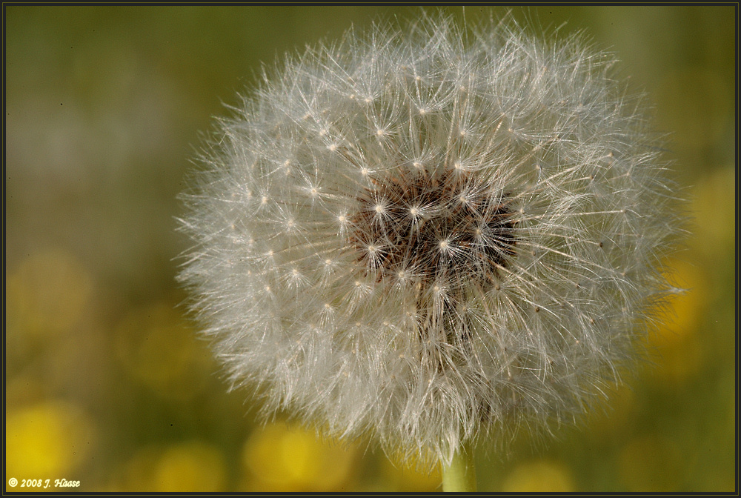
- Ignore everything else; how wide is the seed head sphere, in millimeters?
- Roughly 44 mm.
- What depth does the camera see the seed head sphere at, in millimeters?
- Roughly 58 mm.
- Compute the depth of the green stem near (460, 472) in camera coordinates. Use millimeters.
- Roughly 61 mm.
